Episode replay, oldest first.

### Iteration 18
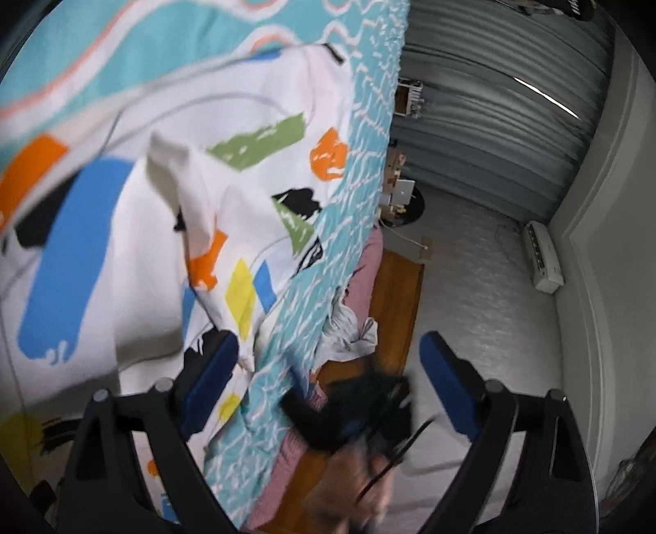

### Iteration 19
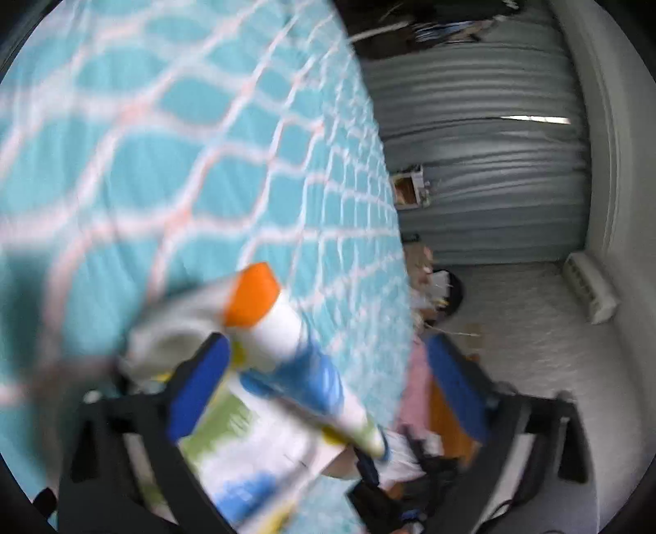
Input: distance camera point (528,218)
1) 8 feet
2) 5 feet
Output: 2
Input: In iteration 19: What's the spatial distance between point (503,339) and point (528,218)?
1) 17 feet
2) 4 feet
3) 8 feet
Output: 2
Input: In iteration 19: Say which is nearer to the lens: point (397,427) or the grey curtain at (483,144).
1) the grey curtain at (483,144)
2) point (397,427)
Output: 2
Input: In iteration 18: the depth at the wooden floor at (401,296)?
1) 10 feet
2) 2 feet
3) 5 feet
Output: 3
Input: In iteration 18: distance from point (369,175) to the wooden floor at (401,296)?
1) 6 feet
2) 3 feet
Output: 2
